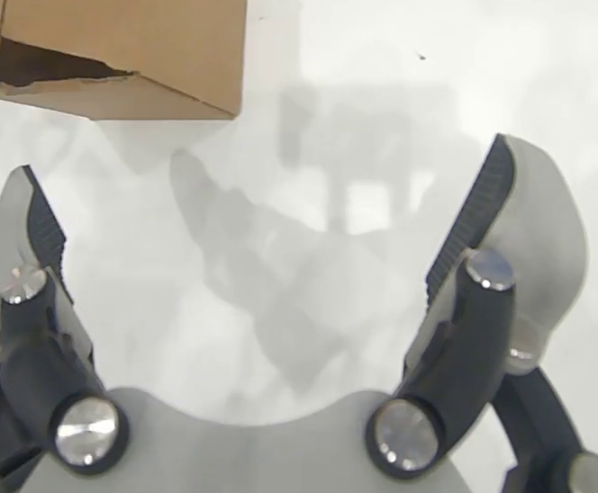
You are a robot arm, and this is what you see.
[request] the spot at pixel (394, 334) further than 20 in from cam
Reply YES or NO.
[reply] NO
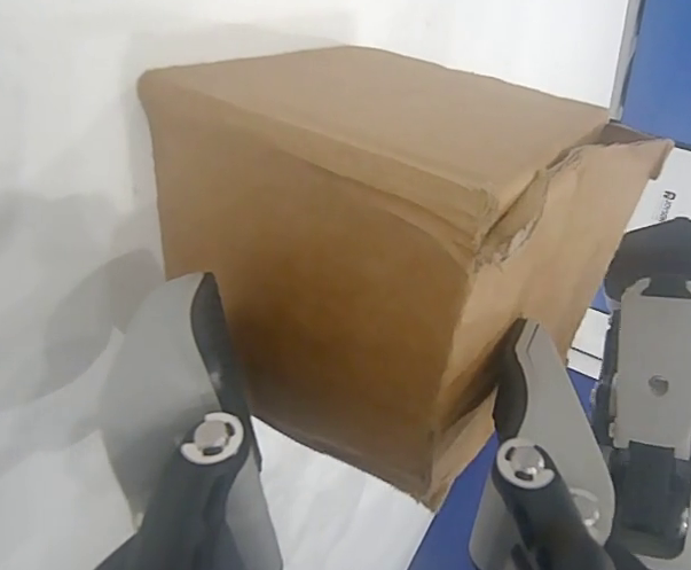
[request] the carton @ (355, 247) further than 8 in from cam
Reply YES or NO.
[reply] NO
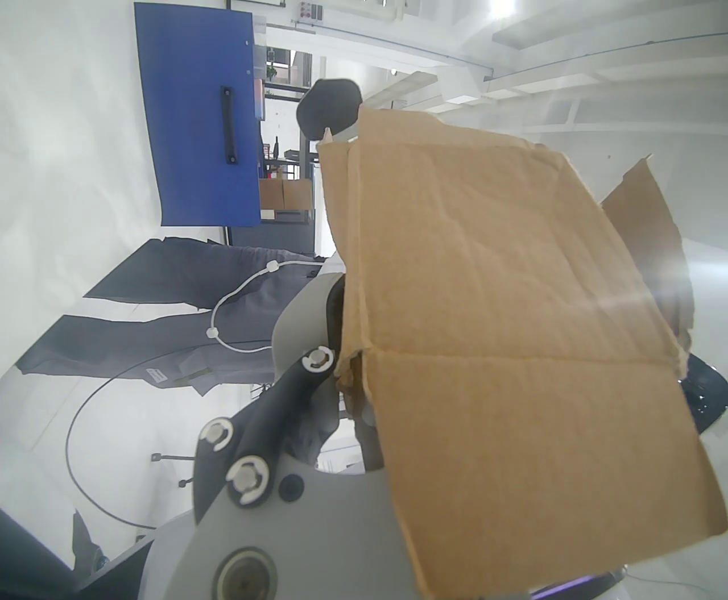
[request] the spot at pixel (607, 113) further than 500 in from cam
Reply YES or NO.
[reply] NO
